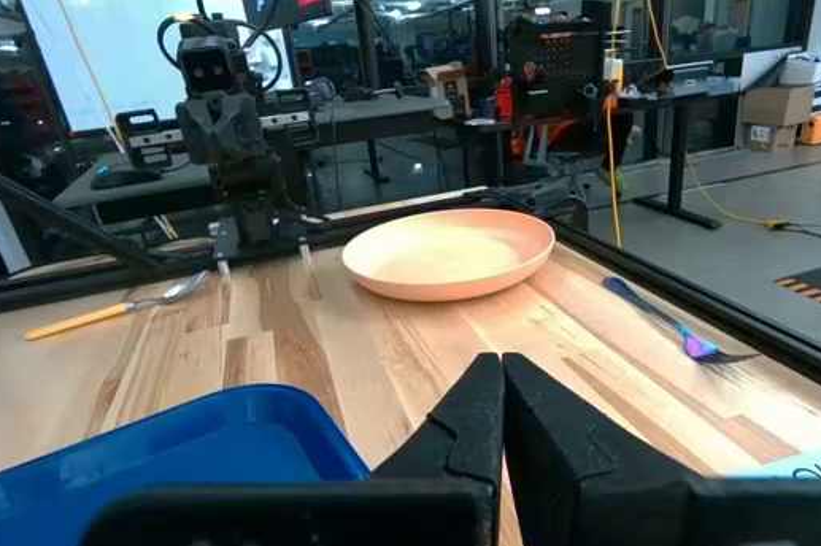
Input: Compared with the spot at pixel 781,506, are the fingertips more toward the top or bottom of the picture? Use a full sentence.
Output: The fingertips are closer to the top edge than the spot at pixel 781,506.
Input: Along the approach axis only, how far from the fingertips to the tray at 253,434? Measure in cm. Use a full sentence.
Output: Only counting the approach direction, the tray at 253,434 is forward of the fingertip plane by 21.4 centimetres.
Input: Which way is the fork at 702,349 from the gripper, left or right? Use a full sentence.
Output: Relative to the gripper, the fork at 702,349 is on the right.
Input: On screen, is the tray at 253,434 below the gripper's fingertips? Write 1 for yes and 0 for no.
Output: 1.
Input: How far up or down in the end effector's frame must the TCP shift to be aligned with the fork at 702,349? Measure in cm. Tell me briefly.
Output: Move 13.6 centimetres down.
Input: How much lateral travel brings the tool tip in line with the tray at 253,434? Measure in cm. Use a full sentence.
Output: The sideways correction needed to align the end effector with the tray at 253,434 is 15.7 centimetres left.
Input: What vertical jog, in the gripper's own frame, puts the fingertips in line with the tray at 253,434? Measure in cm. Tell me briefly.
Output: It's 17.5 centimetres down.
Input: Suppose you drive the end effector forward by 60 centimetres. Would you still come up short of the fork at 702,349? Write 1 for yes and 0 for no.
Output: 0
